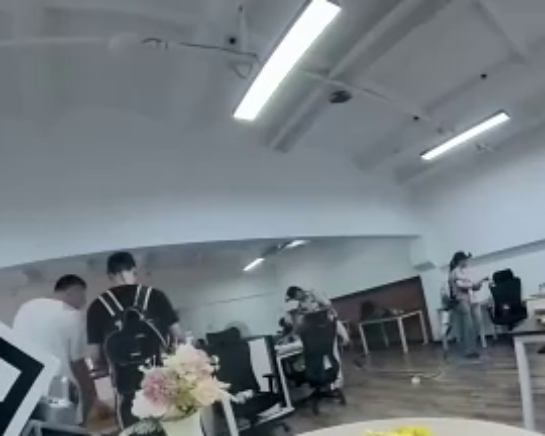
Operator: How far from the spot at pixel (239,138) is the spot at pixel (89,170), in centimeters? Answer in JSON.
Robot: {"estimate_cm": 173.1}
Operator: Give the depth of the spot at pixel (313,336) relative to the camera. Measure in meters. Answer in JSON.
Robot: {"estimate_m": 3.013}
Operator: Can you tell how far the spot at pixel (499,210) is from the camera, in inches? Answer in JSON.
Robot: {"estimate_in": 153.1}
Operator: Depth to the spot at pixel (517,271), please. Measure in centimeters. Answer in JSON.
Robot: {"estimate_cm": 357.6}
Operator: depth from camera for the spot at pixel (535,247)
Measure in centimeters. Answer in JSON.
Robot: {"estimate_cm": 338.6}
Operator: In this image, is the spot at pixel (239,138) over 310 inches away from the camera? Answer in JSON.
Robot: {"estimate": false}
